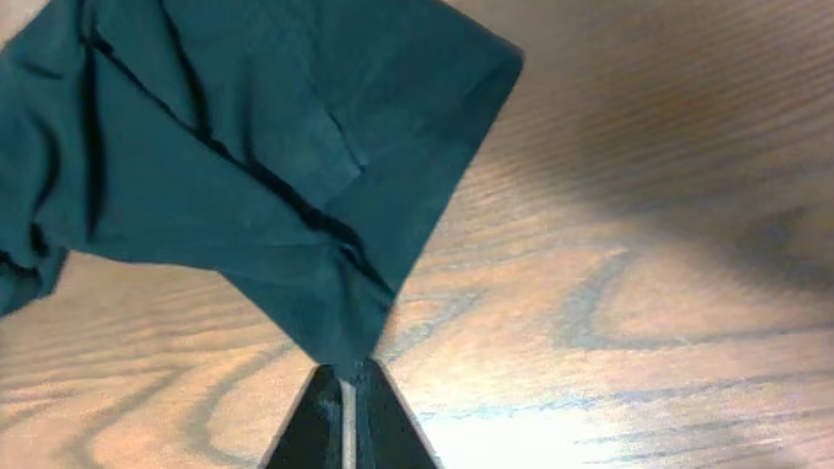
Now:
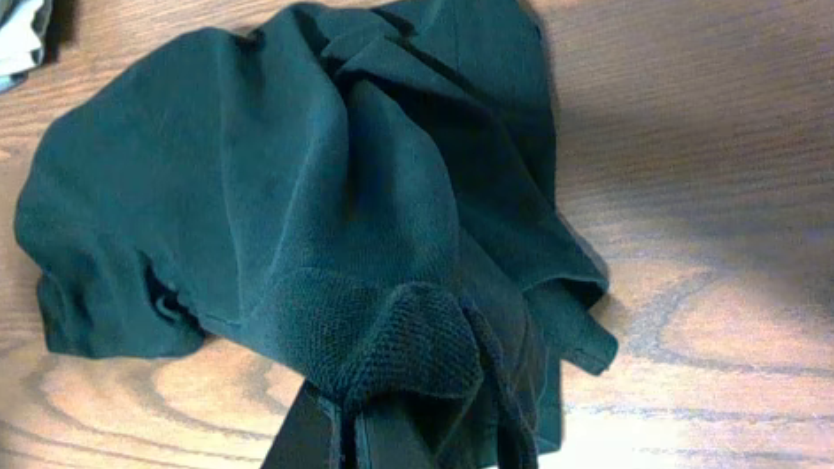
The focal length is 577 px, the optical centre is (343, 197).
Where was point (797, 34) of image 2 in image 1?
[675, 5]
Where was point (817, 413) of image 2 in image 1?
[743, 376]
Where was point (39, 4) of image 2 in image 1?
out of view
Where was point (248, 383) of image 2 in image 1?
[189, 437]
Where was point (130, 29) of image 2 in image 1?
hidden
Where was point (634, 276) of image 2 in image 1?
[557, 267]
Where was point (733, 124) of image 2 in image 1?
[629, 101]
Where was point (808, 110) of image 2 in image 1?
[695, 79]
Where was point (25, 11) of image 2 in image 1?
out of view
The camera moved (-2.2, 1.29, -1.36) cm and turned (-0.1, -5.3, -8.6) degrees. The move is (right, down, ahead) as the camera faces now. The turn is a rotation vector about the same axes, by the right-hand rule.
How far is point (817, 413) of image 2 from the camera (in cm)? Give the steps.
Same point in image 1: (743, 376)
Lens distortion: small
Corrected for the turn = (743, 376) rotated by (0.1, 5.3, 8.6) degrees = (793, 453)
Shift in y = 453 − 413 = 40 px
Pixels from centre = 453 − 197 = 256 px
Depth = (focal length × move down − pixels from centre × move ahead) / shift = (577 × 1.29 − 256 × (-1.36)) / 40 = (744.33 − (-348.16)) / 40 = 1092.49 / 40 = 27.3 cm
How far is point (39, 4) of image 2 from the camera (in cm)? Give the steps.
Same point in image 1: out of view, so can't triangulate
Depth by eye ≈ 54.3 cm
